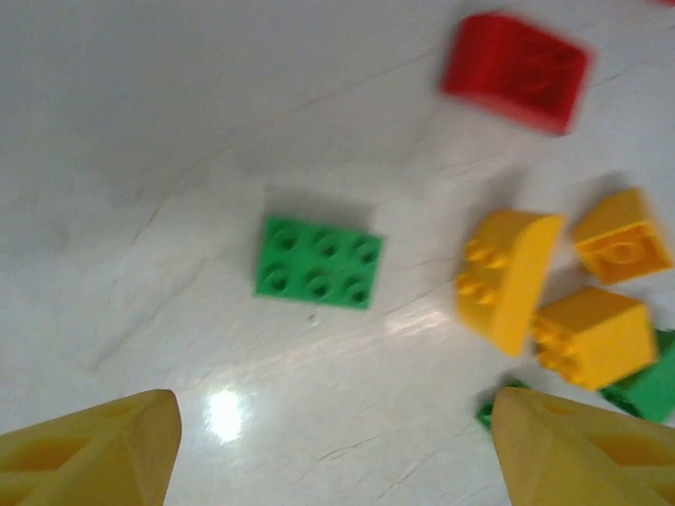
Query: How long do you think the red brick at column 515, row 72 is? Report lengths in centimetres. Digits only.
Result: 5.8
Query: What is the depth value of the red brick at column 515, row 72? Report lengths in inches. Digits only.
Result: 6.5
